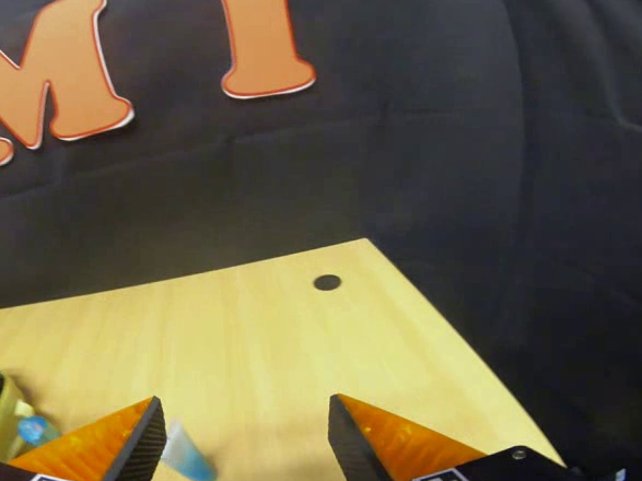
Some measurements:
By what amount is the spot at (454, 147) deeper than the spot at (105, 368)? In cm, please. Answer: 20.9 cm
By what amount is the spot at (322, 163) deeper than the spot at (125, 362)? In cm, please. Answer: 17.4 cm
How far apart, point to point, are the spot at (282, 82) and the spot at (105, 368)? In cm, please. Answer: 61.2 cm
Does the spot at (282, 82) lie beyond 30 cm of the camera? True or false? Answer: true
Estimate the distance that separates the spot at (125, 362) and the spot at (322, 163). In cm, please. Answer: 52.2 cm
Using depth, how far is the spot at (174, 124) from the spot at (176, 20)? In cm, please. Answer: 20.7 cm
